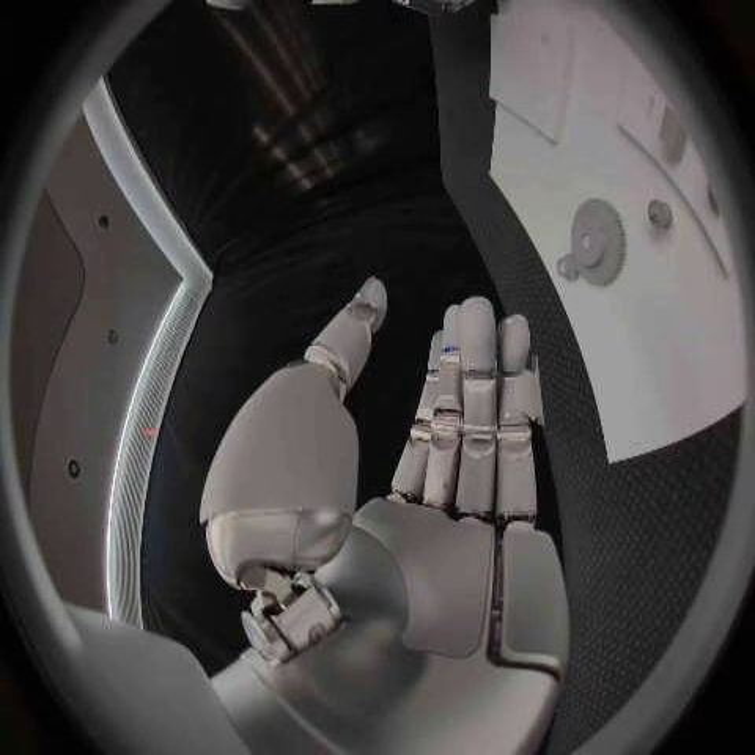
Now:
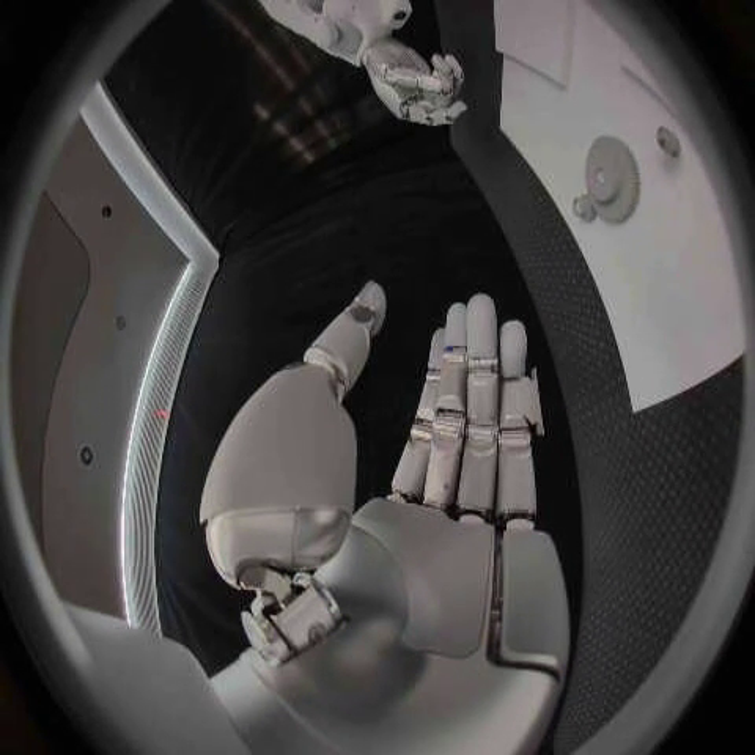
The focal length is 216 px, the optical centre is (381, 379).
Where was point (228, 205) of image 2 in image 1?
[224, 226]
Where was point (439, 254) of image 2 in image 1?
[429, 287]
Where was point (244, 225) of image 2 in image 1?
[239, 247]
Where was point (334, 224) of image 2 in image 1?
[327, 253]
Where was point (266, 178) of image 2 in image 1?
[262, 202]
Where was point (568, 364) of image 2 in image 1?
[549, 409]
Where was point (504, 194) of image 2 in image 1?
[491, 238]
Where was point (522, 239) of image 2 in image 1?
[508, 285]
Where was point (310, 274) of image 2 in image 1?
[302, 302]
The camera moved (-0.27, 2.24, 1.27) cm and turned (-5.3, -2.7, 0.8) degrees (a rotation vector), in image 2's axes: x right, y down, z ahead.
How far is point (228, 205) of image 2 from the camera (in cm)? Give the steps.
Same point in image 1: (224, 226)
Lens distortion: too large to triangulate
Depth: about 129.8 cm
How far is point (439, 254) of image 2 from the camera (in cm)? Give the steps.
Same point in image 1: (429, 287)
Lens distortion: too large to triangulate
Depth: about 85.5 cm
